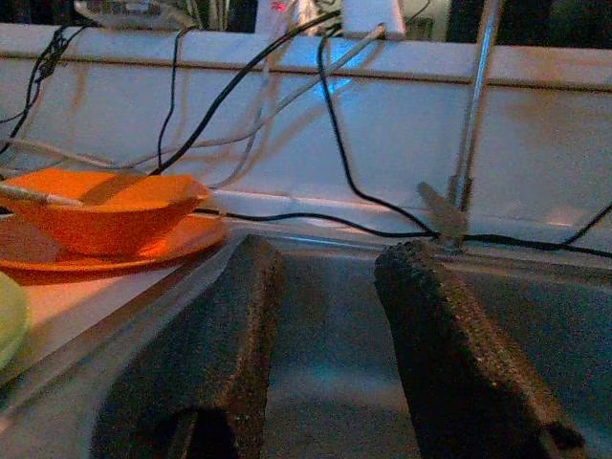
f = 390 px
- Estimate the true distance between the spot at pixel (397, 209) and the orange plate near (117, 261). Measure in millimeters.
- It comes to 309 mm.
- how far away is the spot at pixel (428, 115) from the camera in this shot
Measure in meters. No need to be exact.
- Approximately 0.45 m.
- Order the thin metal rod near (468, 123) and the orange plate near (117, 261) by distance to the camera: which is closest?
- That's the orange plate.
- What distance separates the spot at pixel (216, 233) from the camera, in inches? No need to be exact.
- Depth: 15 in.
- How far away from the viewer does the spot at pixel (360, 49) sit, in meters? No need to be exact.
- Maybe 0.41 m.
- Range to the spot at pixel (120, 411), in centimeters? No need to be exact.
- Approximately 19 cm.
